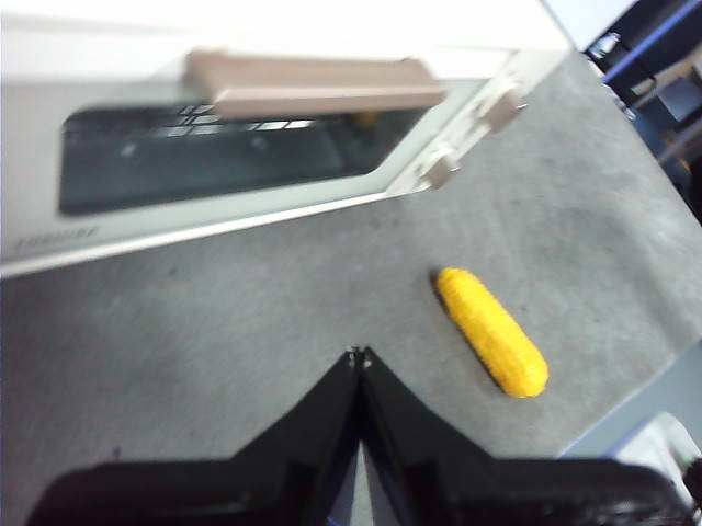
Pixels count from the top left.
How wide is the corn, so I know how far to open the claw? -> Approx. 4.4cm.
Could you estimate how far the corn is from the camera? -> Approx. 42.9cm.
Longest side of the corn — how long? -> Approx. 13.5cm.
